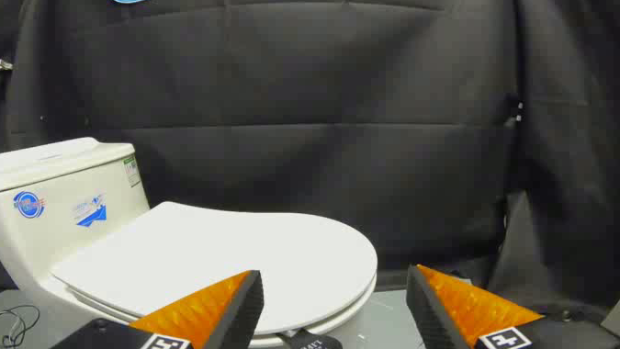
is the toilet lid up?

No, it's closed.

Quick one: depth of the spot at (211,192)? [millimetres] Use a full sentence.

Seen from the camera, the spot at (211,192) lies at a depth of 803 mm.

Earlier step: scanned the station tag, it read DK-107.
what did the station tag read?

DK-107

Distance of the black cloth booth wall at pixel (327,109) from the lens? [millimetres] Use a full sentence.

The distance from the camera to the black cloth booth wall at pixel (327,109) is 761 mm.

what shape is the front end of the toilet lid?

The front end of the lid is rounded.

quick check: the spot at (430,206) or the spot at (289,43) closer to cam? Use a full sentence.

Between the spot at (289,43) and the spot at (430,206), the nearer to the camera turns out to be the spot at (289,43).

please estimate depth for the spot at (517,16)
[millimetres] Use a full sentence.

From where the picture was taken, the spot at (517,16) is about 661 mm away.

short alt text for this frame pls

Gripper facing a white toilet before black fabric

